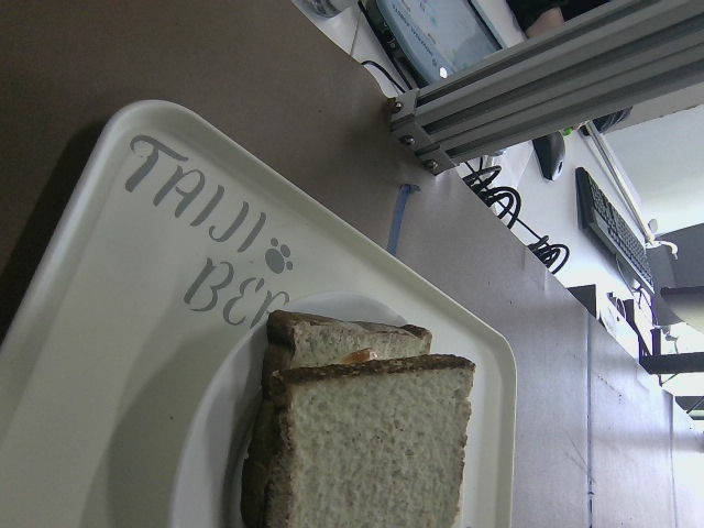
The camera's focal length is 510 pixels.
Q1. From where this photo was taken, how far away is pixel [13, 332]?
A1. Roughly 0.183 m.

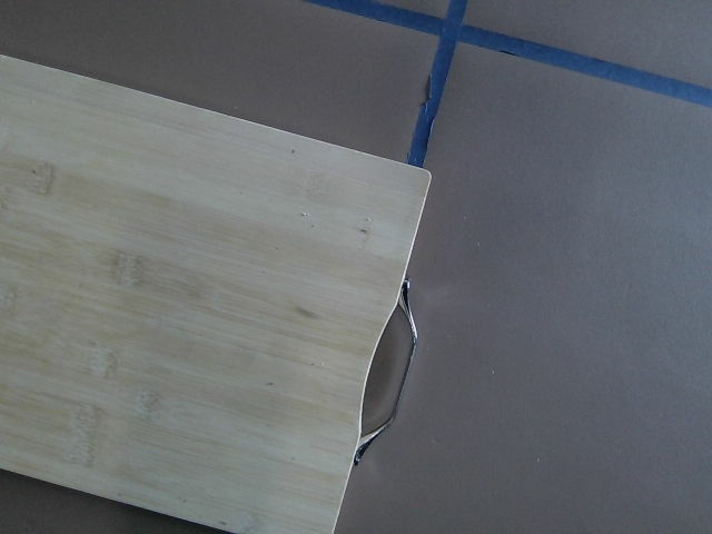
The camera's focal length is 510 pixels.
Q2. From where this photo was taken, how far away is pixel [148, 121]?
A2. Roughly 0.305 m.

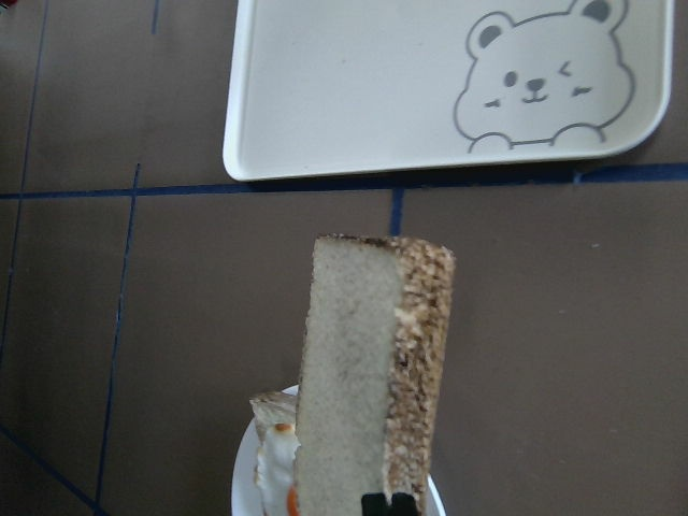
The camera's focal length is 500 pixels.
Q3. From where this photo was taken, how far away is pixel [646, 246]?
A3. Roughly 0.269 m.

